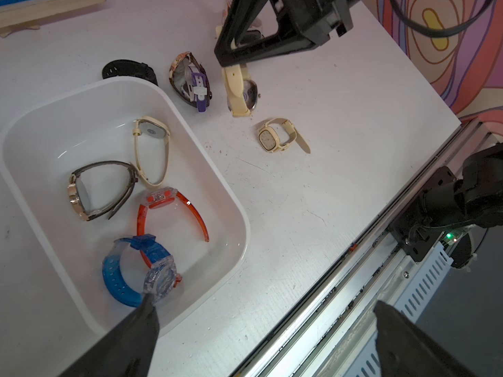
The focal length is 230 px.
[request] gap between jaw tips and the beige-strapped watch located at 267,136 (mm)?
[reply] Around 285 millimeters
